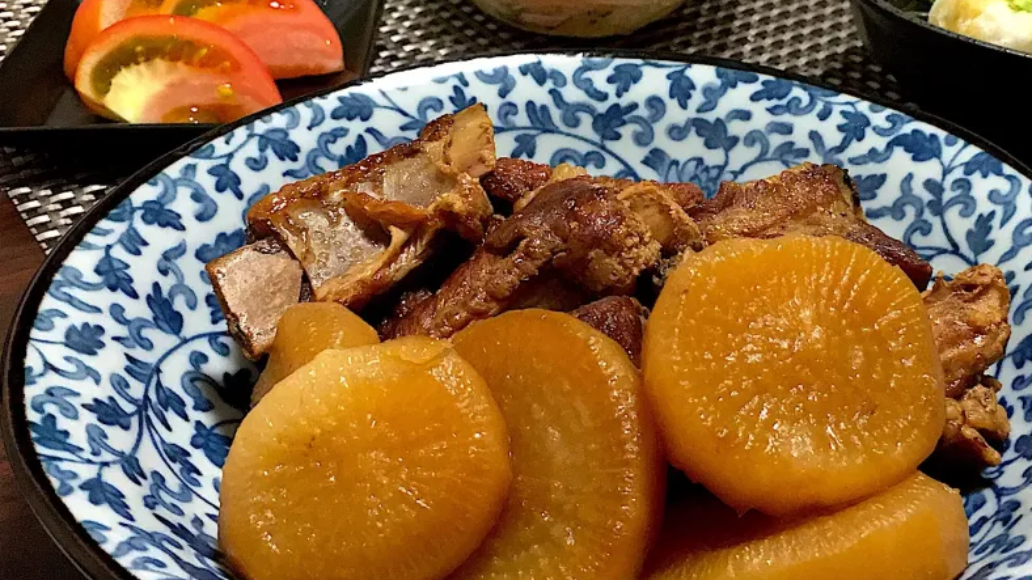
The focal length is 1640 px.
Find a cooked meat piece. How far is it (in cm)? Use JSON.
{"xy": [546, 250], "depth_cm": 39.6}
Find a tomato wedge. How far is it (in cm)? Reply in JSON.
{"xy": [172, 73], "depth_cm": 50.4}
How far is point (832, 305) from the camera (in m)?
0.358
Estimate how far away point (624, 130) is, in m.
0.458
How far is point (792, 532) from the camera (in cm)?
34.1
